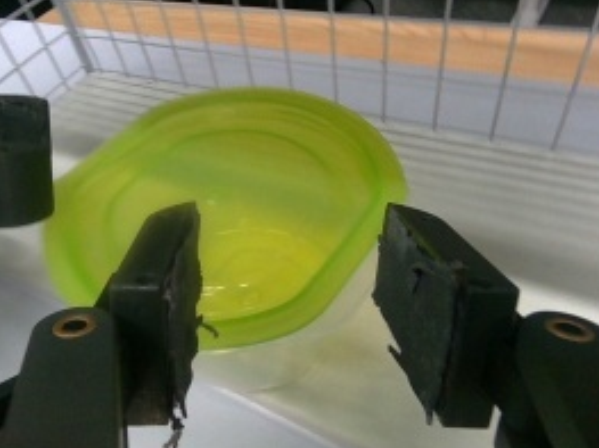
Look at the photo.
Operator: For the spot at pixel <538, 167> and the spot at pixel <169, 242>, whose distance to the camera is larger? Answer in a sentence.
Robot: The spot at pixel <538, 167> is the farther one.
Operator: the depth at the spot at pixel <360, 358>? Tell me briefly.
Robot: Somewhere near 17.4cm.
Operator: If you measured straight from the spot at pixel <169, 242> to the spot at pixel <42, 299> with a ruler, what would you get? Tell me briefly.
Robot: About 17.4cm.
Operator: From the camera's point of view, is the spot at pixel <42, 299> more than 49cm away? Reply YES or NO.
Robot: NO
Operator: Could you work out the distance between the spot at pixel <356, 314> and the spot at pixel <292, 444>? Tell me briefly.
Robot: Close to 5.1cm.
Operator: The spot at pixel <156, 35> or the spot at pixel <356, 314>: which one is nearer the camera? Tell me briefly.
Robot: The spot at pixel <356, 314>, by the look of it.
